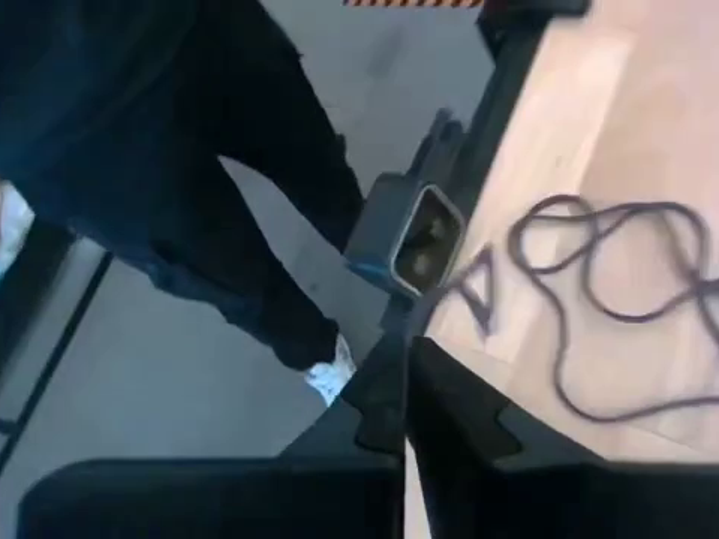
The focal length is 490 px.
estimated depth of the point at (451, 288): 0.23 metres
estimated depth of the point at (566, 270): 0.21 metres
estimated depth of the point at (57, 464): 1.56 metres
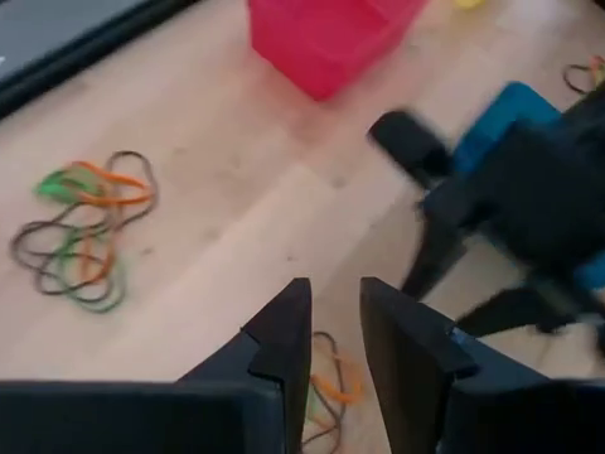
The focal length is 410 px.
estimated depth of the point at (426, 88): 0.46 metres
estimated depth of the point at (369, 107): 0.43 metres
estimated depth of the point at (13, 192): 0.32 metres
